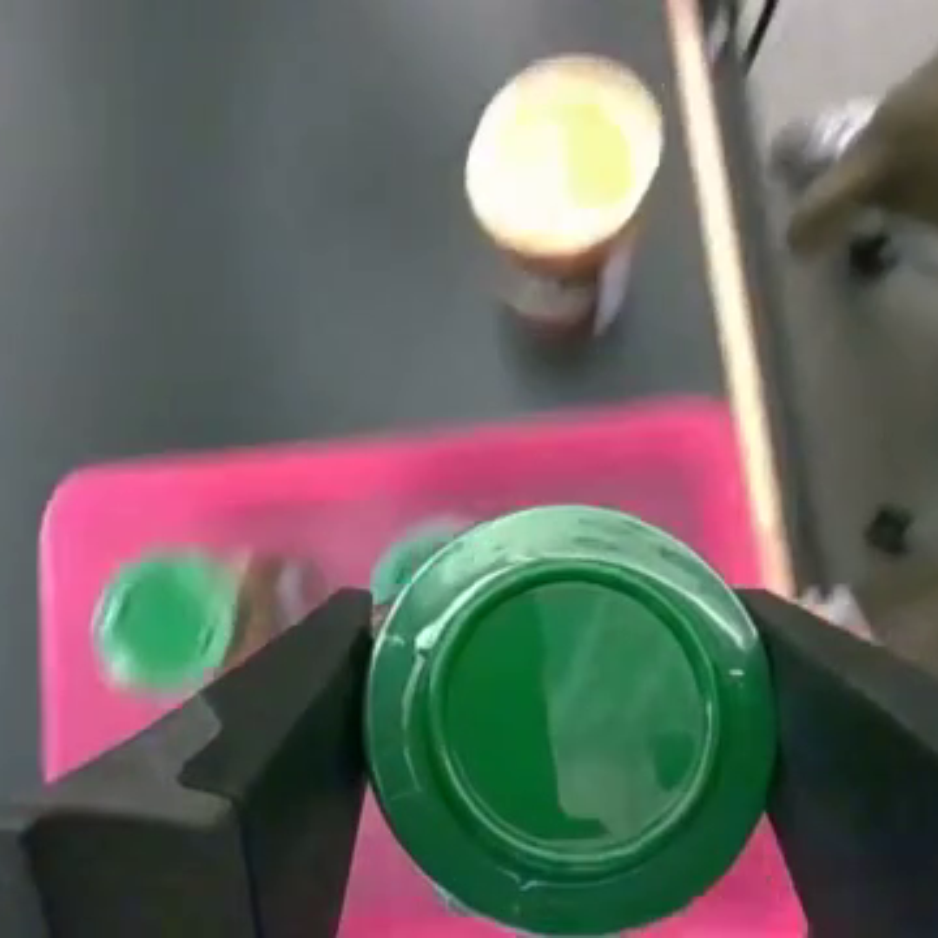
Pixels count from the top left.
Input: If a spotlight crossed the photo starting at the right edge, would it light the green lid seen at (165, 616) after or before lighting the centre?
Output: After
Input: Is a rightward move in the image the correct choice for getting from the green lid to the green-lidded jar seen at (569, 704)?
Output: Yes
